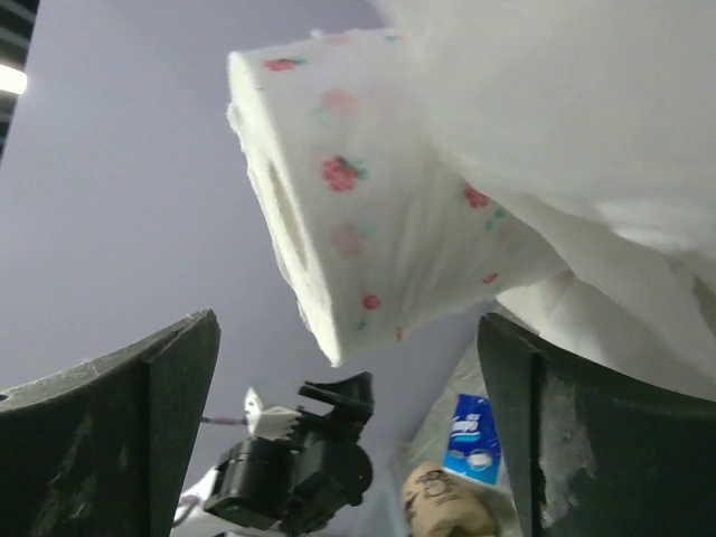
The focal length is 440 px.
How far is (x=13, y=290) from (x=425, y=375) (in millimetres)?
764

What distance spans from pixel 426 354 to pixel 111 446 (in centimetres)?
83.7

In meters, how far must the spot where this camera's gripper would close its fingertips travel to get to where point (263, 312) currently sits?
0.692

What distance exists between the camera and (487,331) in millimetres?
138

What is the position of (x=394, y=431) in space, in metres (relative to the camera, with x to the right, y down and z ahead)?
(0.060, 0.358, 0.947)

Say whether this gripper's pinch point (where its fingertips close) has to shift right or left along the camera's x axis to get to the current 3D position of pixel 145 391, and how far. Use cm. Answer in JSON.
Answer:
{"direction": "left", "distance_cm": 4.7}

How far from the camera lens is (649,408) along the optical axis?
0.064 metres

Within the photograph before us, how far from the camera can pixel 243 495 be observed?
0.458m

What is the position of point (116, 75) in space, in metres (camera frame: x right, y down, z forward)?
(-0.387, -0.294, 0.674)

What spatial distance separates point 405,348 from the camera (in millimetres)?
881

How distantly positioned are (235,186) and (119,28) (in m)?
0.284

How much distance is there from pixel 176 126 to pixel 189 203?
12.3 centimetres

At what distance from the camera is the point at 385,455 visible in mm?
969

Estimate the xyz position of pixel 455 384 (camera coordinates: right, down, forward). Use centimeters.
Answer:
(17.6, 23.4, 86.4)

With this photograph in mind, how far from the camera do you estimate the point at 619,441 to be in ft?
0.217

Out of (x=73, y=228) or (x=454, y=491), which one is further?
(x=73, y=228)

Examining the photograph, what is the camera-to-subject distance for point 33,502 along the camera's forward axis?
0.068 metres

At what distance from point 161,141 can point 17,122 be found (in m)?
0.213

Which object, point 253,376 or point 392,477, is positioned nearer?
point 253,376

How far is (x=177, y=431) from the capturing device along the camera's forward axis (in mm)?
115

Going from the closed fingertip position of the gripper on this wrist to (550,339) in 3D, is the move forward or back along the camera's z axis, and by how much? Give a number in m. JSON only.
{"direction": "forward", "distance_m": 0.027}

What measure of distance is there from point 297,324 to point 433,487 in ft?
1.192

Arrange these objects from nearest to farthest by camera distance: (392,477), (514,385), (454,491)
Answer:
(514,385), (454,491), (392,477)

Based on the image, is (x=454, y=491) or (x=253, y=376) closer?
(x=454, y=491)

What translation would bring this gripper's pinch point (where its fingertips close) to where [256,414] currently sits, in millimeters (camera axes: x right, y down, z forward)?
(-134, 170, 400)

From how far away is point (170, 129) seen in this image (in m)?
0.706

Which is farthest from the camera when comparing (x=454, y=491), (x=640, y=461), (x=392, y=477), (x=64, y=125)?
(x=392, y=477)
